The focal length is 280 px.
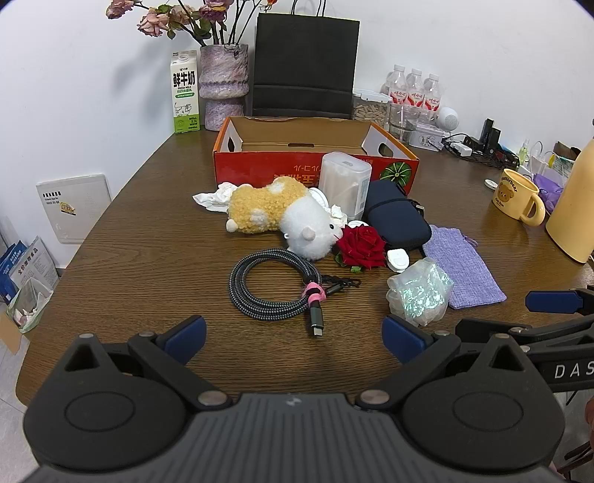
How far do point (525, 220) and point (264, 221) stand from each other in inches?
20.71

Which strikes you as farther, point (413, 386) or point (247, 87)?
point (247, 87)

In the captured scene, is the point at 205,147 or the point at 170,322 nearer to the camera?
the point at 170,322

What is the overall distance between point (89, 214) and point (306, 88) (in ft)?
3.173

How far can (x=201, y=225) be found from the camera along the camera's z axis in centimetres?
35.7

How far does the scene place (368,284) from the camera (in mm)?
294

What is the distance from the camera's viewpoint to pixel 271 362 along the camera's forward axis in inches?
8.62

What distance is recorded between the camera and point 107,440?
36 mm

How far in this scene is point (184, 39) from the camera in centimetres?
58.3

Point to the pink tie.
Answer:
[315, 296]

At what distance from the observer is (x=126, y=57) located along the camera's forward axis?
1.907 feet

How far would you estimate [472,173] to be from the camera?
2.011 feet

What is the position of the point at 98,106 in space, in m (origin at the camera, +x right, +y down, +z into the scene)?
(-0.657, -0.477, 0.663)

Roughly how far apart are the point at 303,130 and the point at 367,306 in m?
0.452

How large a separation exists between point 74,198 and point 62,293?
0.913m

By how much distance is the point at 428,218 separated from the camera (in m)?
0.409

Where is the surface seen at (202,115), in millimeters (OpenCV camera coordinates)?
(-264, -382, 701)

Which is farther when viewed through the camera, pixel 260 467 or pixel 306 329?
pixel 306 329
